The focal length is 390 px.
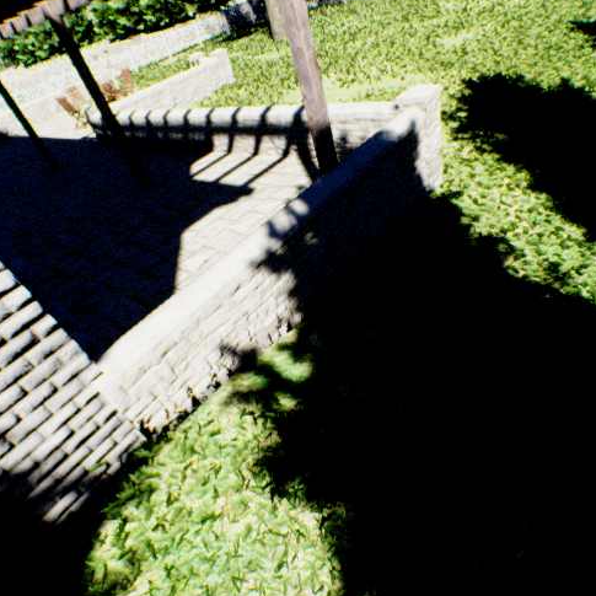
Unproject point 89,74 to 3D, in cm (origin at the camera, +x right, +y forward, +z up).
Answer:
(-346, 657, 372)

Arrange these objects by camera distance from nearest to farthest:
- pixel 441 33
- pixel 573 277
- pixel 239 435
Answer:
pixel 239 435 → pixel 573 277 → pixel 441 33

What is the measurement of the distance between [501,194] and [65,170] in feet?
34.9

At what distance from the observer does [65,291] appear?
556 centimetres

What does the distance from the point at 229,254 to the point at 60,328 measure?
1.44 m

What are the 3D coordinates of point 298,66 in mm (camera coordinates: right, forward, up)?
(2, 3793, 2246)

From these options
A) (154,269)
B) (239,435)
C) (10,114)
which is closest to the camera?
(239,435)

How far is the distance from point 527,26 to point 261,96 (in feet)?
26.5

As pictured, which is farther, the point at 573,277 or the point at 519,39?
the point at 519,39

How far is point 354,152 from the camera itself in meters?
4.43

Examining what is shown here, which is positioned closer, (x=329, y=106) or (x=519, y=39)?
(x=329, y=106)

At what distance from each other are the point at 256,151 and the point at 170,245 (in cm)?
298

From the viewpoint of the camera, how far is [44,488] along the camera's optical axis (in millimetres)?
2702

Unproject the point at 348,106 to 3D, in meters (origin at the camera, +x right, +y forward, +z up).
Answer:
(0.75, 5.80, 2.86)

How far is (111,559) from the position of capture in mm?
2621

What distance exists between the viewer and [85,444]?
2.83 meters

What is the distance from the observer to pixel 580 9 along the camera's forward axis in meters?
11.7

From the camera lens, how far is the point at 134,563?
2538 mm

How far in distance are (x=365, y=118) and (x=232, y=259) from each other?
3.53 metres

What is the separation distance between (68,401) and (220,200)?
4.49 m

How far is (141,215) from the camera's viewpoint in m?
6.91

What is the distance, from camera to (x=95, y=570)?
259 centimetres

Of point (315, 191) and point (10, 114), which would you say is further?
point (10, 114)
